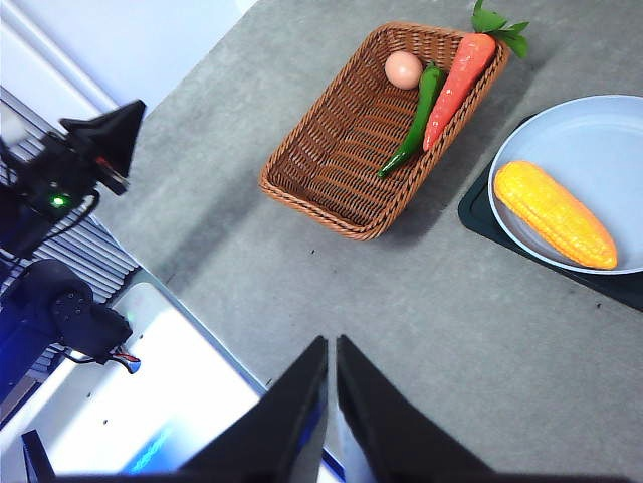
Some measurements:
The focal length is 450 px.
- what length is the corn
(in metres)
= 0.134
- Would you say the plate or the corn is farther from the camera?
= plate
